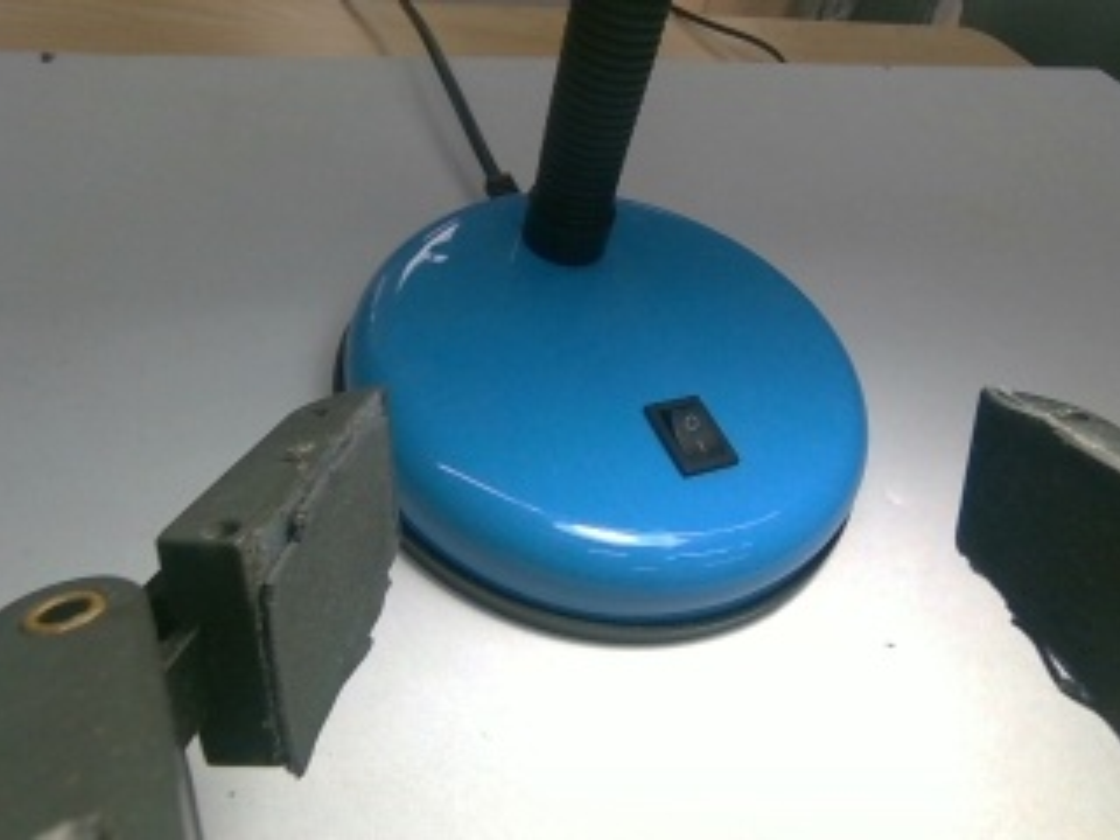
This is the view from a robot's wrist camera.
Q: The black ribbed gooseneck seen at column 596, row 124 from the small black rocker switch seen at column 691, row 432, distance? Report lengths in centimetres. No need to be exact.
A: 8 centimetres
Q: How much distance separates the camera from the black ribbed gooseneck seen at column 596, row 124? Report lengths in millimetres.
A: 183 millimetres
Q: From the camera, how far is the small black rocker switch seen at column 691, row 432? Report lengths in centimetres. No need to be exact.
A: 18 centimetres
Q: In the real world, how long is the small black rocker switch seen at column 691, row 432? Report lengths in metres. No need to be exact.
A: 0.02 metres
